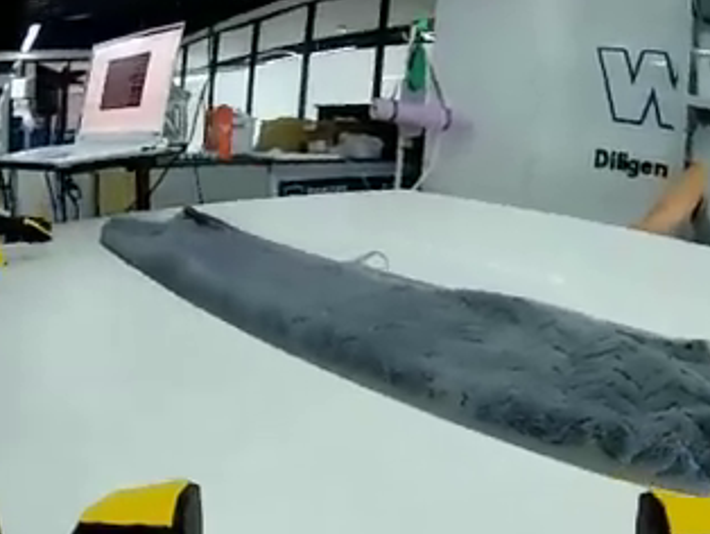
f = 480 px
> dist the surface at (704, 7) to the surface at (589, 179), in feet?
About 4.5 feet.
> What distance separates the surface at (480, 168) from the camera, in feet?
About 10.1 feet.
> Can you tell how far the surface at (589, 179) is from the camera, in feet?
About 9.1 feet.
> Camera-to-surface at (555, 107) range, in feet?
About 9.3 feet.
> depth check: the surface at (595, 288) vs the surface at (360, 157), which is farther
The surface at (360, 157).
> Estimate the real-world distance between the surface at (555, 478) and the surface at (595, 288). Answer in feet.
About 1.3 feet.
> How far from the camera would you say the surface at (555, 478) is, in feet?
About 0.7 feet.
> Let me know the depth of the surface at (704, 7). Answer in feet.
About 5.7 feet.
